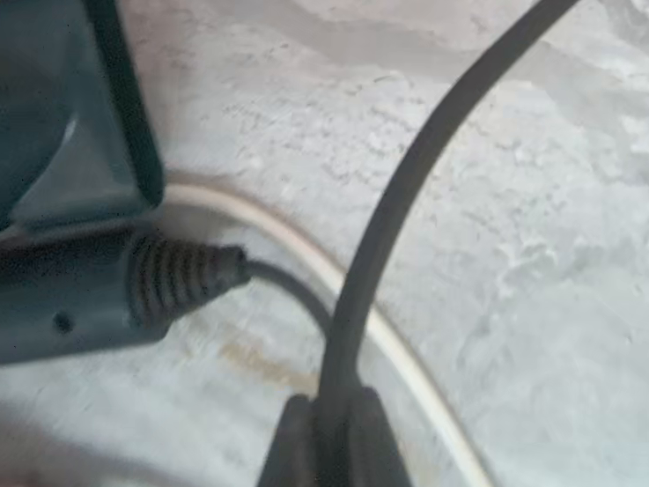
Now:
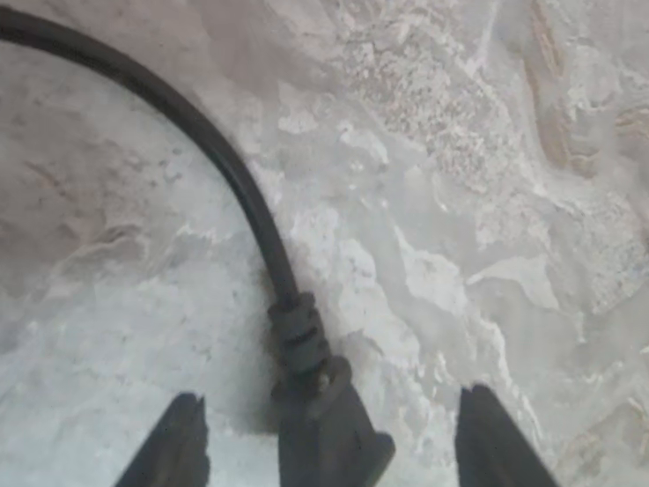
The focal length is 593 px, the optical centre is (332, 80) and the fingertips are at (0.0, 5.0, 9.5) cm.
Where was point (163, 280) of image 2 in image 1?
[575, 281]
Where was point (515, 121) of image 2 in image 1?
out of view
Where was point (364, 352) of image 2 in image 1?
out of view
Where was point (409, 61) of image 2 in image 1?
out of view
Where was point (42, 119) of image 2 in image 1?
[465, 184]
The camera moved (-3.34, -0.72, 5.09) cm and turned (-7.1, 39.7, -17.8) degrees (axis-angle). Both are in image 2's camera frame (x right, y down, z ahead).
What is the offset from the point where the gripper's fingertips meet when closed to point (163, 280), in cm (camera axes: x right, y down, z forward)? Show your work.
Match in image 1: (575, 281)
Lens distortion: small
With the camera's turn undone = (575, 281) rotated by (7.1, -39.7, 17.8) degrees = (91, 198)
Disparity in y = 198 − 280 = -82 px
Pixels from centre = 198 − 80 = 118 px
Depth = (focal length × move down − pixels from centre × move ahead) ÷ disparity = (593 × (-0.72) − 118 × 5.09) ÷ (-82) = (-426.96 − 600.62) ÷ (-82) = -1027.58 ÷ (-82) = 12.5 cm
Right of the camera ≈ -3.6 cm
Down from the camera ≈ 4.0 cm
From the fingertips = (right, down, depth) − fingertips = (-3.6, 4.0, 12.5) − (0.0, 5.0, 9.5) = (-3.6, -1.0, 3.0) cm
Is that point where the fingertips would close? no
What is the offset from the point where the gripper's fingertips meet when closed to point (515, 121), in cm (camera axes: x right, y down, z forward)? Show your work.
Match in image 1: out of view, so can't triangulate
Depth by eye ≈ 16.1 cm
Right of the camera = (x − centre x) × depth ÷ focal length = (515 − 332) × 16.1 ÷ 593 = 5.0 cm
Down from the camera = (y − centre y) × depth ÷ focal length = (121 − 80) × 16.1 ÷ 593 = 1.1 cm
From the fingertips = (right, down, depth) − fingertips = (5.0, 1.1, 16.1) − (0.0, 5.0, 9.5) = (5.0, -3.9, 6.6) cm
Is that point where the fingertips would close? no
